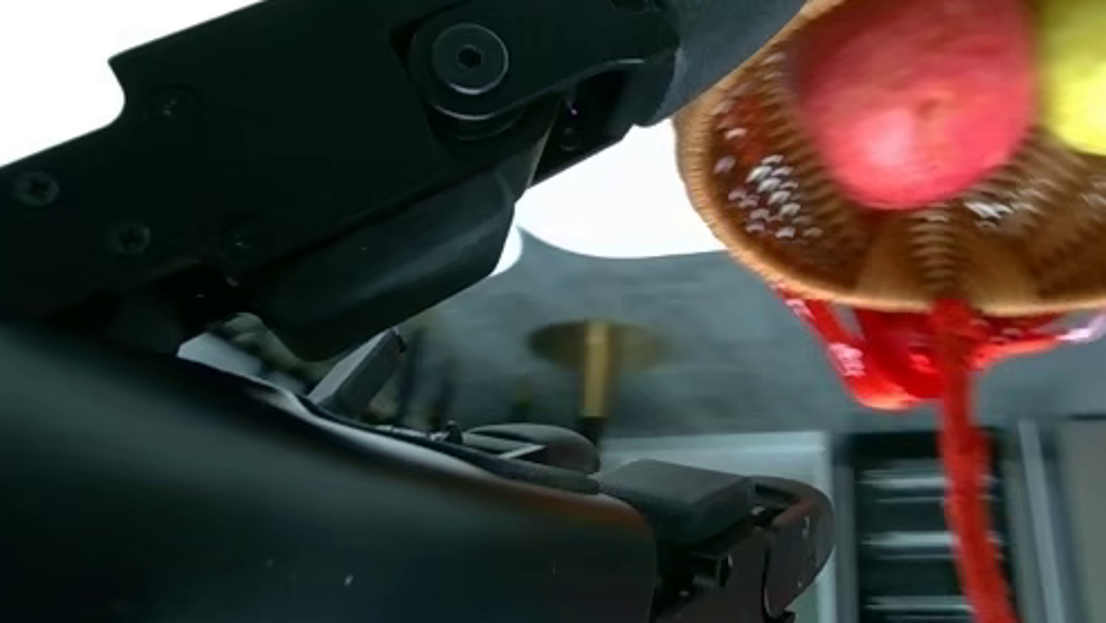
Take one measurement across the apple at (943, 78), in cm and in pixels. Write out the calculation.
Physical span ≈ 5.8 cm
Edge pixels: (811, 139), (1030, 40)
Span in pixels = √((1030 − 811)² + (139 − 40)²) = 240 px
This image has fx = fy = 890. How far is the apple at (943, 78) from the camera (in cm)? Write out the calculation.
Distance from the camera = focal length × physical span / span in pixels = 890 × 5.8 / 240 = 21.5 cm
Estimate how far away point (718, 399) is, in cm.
271.4
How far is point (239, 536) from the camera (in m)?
0.058
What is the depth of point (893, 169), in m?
0.227
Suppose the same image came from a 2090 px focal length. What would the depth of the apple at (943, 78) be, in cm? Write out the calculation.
Distance from the camera = focal length × physical span / span in pixels = 2090 × 5.8 / 240 = 50.5 cm
